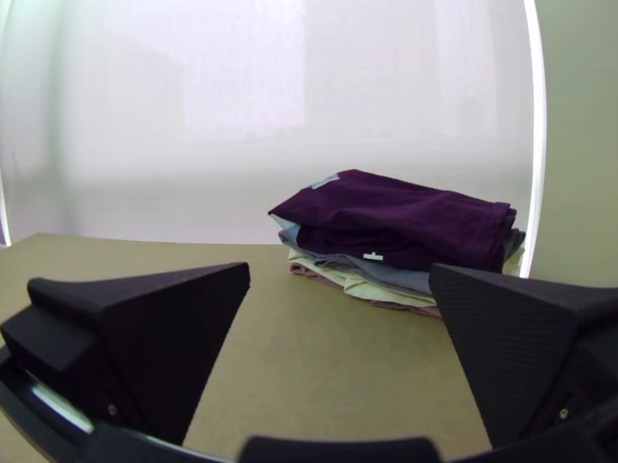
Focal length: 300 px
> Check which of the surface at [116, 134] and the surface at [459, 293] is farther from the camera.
the surface at [116, 134]
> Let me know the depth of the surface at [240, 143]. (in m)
0.61 m
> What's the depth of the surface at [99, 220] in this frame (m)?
0.70 m
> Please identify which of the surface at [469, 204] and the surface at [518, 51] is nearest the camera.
the surface at [469, 204]
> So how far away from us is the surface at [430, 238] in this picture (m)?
0.27 m
